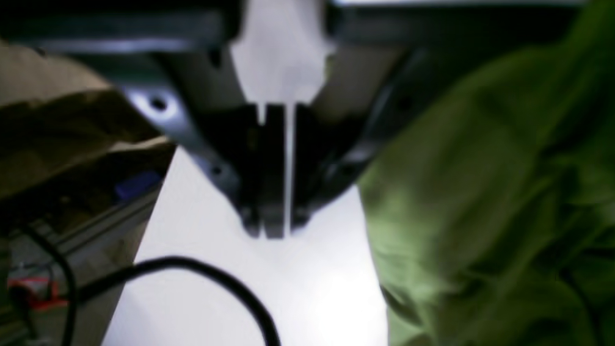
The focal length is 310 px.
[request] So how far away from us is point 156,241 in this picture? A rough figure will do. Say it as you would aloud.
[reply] Thirty-nine centimetres.
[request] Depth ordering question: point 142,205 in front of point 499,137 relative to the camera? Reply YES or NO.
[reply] NO.
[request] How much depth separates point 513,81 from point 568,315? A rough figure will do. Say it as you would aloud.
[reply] Two centimetres.
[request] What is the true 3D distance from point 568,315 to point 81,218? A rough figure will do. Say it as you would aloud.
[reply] Eighty-eight centimetres.
